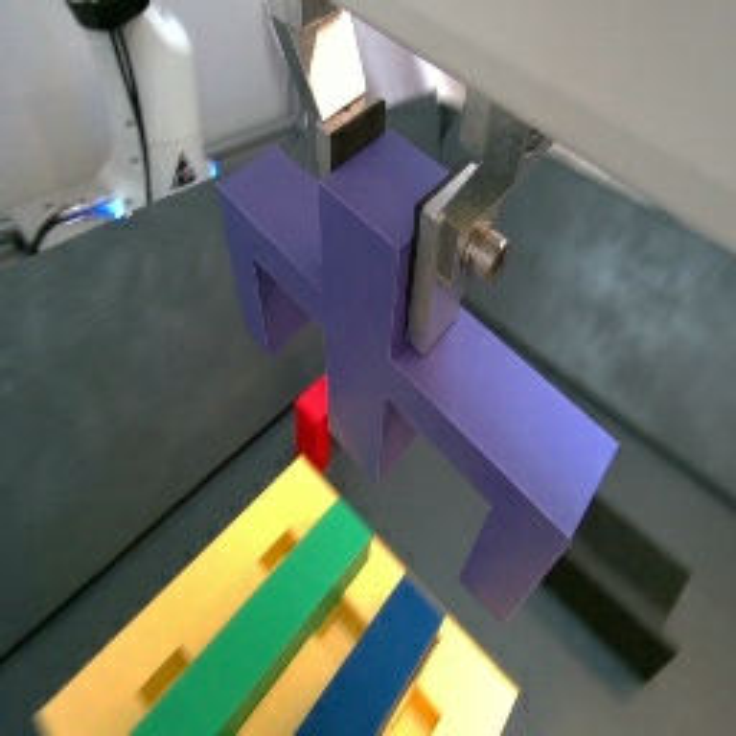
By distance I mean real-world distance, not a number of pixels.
how far away is the point at <171, 421> from the point at <447, 211> Answer: The distance from the point at <447, 211> to the point at <171, 421> is 39.1 cm.
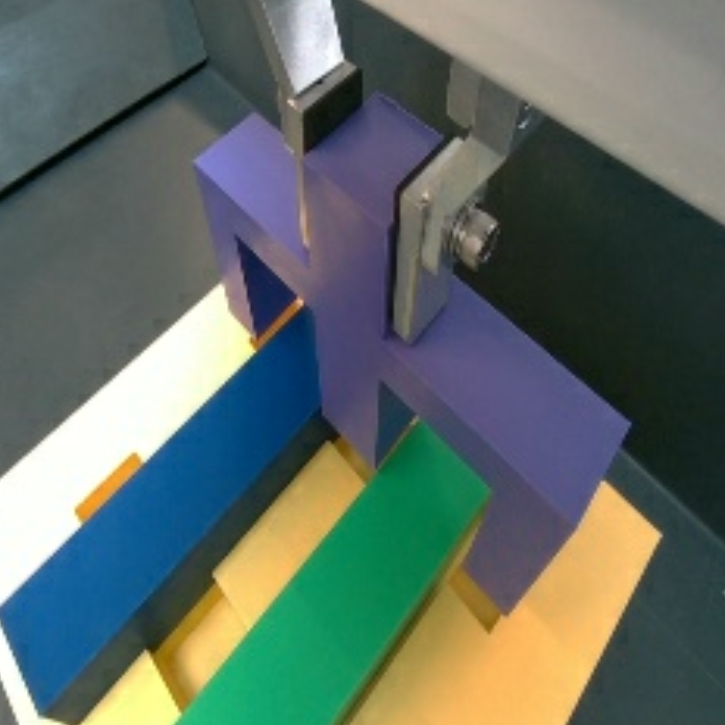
how far away is the point at <348, 173> from the point at <54, 723> Answer: The distance from the point at <54, 723> to the point at <348, 173> is 18.8 cm.
